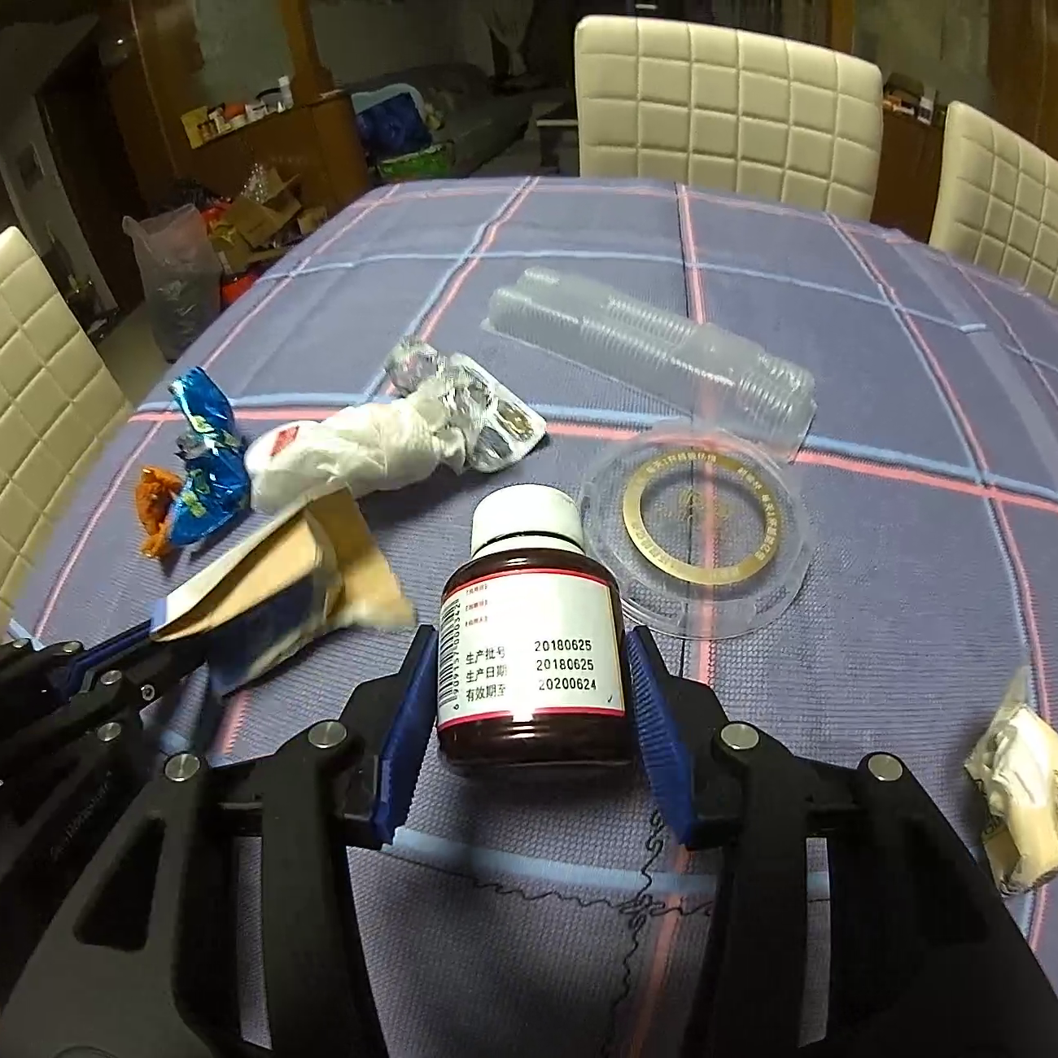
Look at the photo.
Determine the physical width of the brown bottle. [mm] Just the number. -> 40
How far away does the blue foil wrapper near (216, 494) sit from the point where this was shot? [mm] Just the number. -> 185
